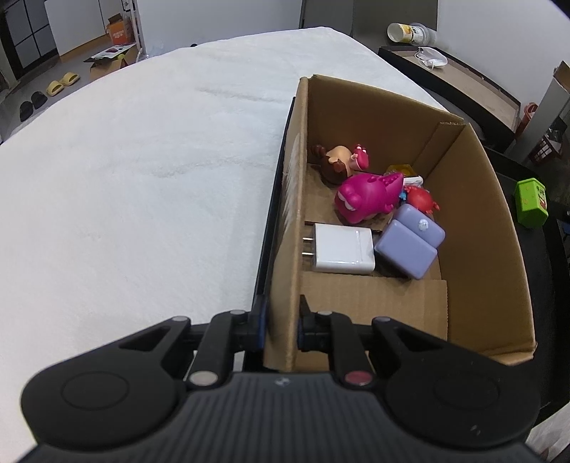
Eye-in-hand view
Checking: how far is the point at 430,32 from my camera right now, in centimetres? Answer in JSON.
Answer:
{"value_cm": 51.2}
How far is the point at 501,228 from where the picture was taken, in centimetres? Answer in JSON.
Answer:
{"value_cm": 13.3}
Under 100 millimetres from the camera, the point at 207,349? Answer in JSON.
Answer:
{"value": true}
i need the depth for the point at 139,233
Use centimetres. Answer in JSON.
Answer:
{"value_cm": 21.0}
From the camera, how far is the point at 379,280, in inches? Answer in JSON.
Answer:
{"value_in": 7.2}
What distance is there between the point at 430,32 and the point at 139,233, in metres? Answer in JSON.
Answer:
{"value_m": 0.885}
